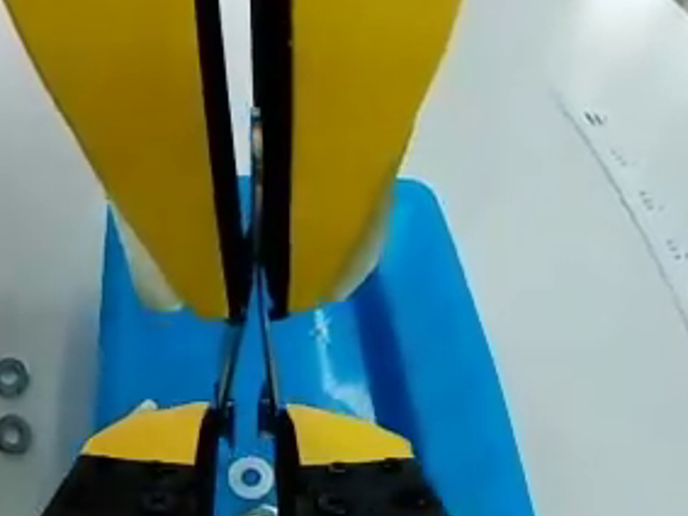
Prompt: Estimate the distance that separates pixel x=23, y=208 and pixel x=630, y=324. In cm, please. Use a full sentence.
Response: Measured in 3D, the distance from pixel x=23, y=208 to pixel x=630, y=324 is 32.2 cm.

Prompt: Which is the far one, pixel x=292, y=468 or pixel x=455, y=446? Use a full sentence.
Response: Looking at pixel x=292, y=468 and pixel x=455, y=446, the one further back is pixel x=455, y=446.

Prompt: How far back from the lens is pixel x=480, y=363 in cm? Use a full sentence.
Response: In camera coordinates, pixel x=480, y=363 has a depth of 16.5 cm.

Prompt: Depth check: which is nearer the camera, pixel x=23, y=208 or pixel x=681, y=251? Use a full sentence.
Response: Between pixel x=23, y=208 and pixel x=681, y=251, the lens is nearest to pixel x=23, y=208.

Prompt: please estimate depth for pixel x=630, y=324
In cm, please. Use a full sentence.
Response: The scene depth at pixel x=630, y=324 is 25.9 cm.

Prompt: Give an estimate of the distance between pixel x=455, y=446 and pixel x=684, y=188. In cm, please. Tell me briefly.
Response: Straight-line distance, pixel x=455, y=446 to pixel x=684, y=188: 32.6 cm.

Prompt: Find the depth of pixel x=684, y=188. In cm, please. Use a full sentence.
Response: Measured from the camera, pixel x=684, y=188 is 35.6 cm away.

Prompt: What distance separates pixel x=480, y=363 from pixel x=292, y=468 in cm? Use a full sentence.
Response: Pixel x=480, y=363 and pixel x=292, y=468 are 9.4 cm apart.

